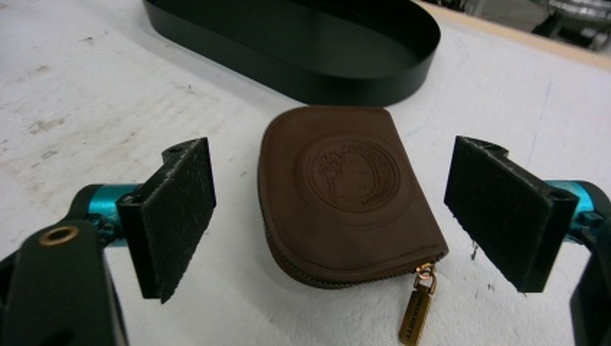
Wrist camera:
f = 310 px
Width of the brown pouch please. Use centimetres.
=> 7.9 cm wide.
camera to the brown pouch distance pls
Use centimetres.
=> Around 14.3 cm.
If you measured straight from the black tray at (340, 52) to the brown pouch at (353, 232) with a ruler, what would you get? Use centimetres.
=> About 19.6 cm.
